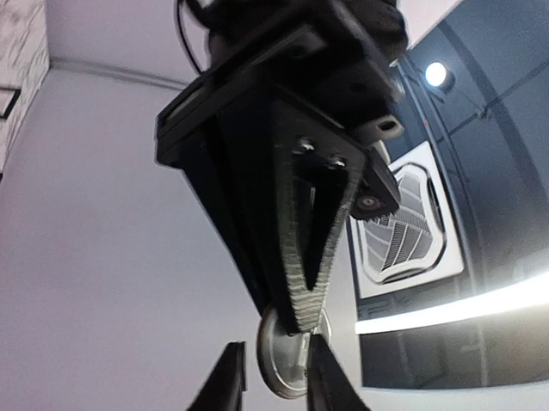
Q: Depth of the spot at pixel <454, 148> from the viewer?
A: 80.1 inches
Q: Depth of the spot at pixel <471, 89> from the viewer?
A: 76.3 inches
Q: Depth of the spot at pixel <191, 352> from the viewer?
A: 22.2 inches
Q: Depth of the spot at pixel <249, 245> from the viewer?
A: 3.9 inches
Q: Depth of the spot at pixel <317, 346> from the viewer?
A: 3.3 inches
